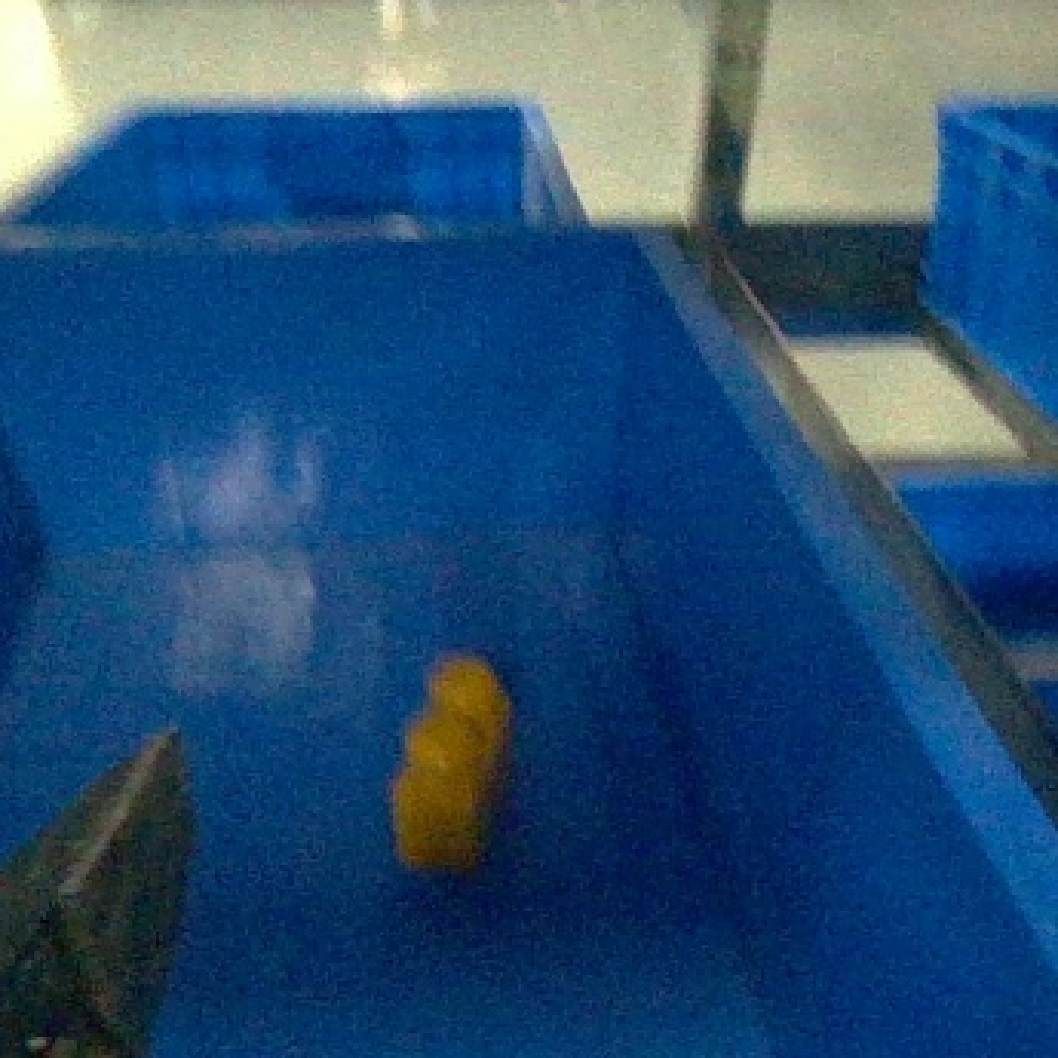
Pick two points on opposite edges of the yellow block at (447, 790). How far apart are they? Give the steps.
Real size ≈ 7.9 cm
Edges: (428, 870), (480, 661)
Apparent size = sqrt((480 - 428)^2 + (870 - 661)^2) = 215 px
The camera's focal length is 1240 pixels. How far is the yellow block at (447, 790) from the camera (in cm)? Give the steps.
Distance from the camera = focal length * real size / apparent size = 1240 * 7.9 / 215 = 45.6 cm
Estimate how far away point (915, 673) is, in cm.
29.9
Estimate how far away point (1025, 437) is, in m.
0.879
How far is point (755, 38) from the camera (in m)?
0.899
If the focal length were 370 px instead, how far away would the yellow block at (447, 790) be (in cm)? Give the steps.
Distance from the camera = focal length * real size / apparent size = 370 * 7.9 / 215 = 13.6 cm
